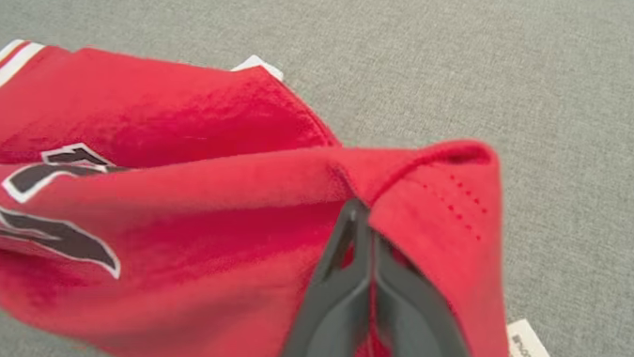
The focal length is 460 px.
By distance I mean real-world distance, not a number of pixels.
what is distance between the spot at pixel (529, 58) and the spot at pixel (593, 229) That's roughly 12 cm.
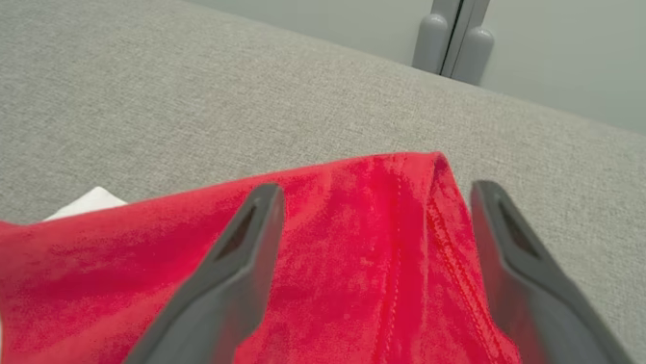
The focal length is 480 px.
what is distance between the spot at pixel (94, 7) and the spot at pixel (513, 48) That's roughly 52 cm.
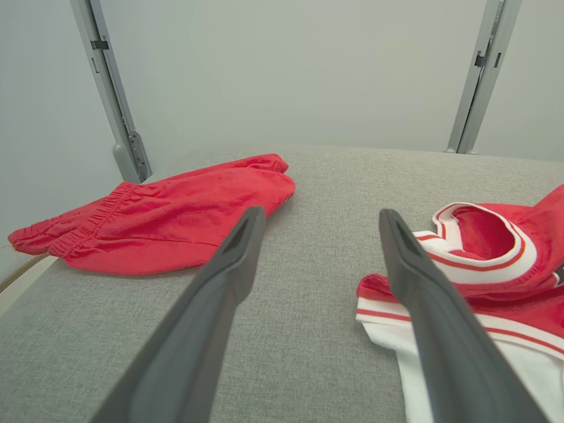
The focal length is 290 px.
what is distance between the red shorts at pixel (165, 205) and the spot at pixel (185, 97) That's roughly 67 cm.
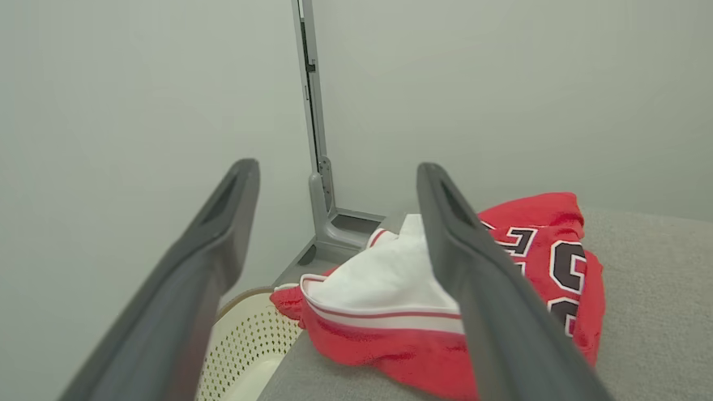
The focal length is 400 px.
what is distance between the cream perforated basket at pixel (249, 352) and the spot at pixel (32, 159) That's roughly 46 cm.
